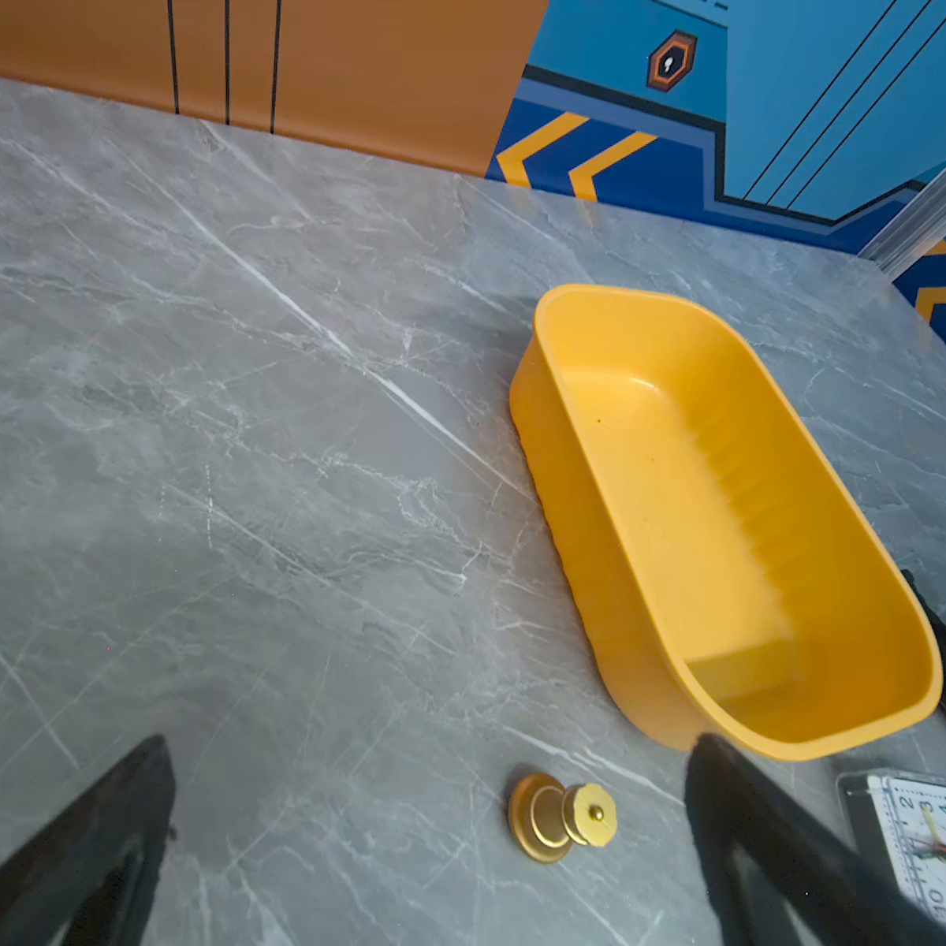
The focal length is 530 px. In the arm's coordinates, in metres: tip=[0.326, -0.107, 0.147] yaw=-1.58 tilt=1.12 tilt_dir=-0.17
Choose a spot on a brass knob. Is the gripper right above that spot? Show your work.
Brass knob: at (564, 813)
Spot straight below the gripper: (323, 830)
Offset right in the picture ≈ 0.079 m
Offset up in the picture ≈ 0.003 m
Picture right, in the arm's axes = (cos(yaw), sin(yaw)) = (cos(-1.58), sin(-1.58)) = (-0.009, -1.000)
Picture up, in the arm's axes = (-sin(yaw), cos(yaw)) = (1.000, -0.009)
Move = offset right * picture right + offset up * picture up = 0.079 * (-0.009, -1.000) + 0.003 * (1.000, -0.009) = (0.002, -0.079) m
Target = tip + move = (0.326, -0.107) + (0.002, -0.079) = (0.328, -0.186) m
Distance to move = sqrt(0.002^2 + (-0.079)^2) = 0.079 m
Lined up (within 0.02 m)? 0.079 >= 0.02, so no
